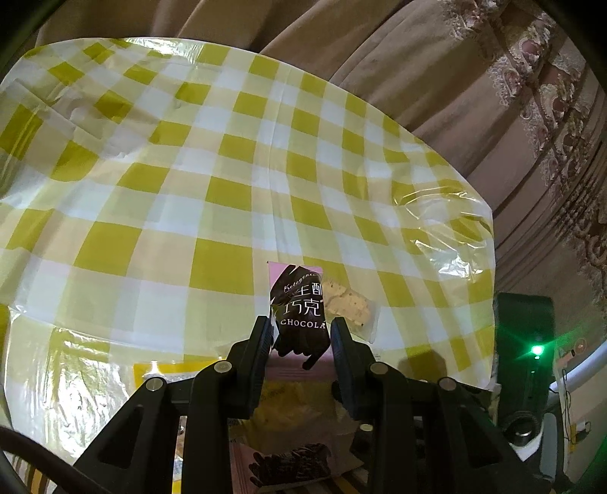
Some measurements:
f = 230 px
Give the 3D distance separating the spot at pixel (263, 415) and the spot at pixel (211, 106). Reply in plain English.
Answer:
16.9 in or so.
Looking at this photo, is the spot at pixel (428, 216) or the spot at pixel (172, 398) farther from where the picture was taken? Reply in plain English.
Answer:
The spot at pixel (428, 216) is the farther one.
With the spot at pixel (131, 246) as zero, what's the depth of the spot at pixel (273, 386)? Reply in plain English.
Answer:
Around -1.0 in, I think.
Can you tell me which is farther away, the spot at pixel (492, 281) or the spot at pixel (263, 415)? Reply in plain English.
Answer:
The spot at pixel (492, 281) is further.
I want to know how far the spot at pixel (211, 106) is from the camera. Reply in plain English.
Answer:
It's 12.4 in away.
